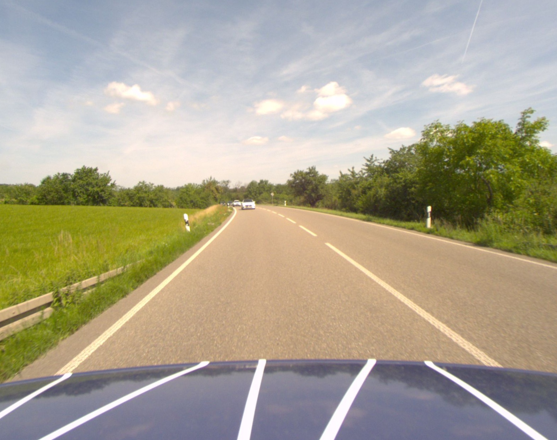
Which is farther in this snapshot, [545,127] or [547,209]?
[545,127]

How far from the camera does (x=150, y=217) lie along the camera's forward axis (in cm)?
3610

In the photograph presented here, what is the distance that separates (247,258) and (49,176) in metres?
75.2

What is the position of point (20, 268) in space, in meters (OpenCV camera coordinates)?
(-9.76, 1.83, 11.90)

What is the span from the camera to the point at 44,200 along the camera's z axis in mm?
64026

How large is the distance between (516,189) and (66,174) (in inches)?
3031

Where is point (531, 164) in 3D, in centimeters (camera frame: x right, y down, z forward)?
(1039, -233, 1377)

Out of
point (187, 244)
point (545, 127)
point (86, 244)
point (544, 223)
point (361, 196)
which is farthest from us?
point (361, 196)

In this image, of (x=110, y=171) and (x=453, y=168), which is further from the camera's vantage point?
(x=110, y=171)

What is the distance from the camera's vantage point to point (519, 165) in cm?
1424

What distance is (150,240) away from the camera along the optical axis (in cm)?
2083

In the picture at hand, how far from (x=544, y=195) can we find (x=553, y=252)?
6.75 meters

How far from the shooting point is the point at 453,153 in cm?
1554

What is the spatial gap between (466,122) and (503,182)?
11.0 feet

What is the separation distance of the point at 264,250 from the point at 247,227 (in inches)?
287

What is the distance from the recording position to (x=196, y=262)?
8.46m

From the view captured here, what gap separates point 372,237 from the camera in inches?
476

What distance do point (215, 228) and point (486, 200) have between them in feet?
41.2

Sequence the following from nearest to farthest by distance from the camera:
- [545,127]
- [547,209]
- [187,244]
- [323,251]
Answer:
[323,251] → [187,244] → [547,209] → [545,127]

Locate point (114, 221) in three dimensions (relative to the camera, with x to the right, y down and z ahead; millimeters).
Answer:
(-15961, 132, 30624)

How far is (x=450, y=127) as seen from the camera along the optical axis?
1630cm

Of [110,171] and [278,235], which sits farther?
[110,171]

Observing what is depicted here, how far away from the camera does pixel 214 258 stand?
878 cm
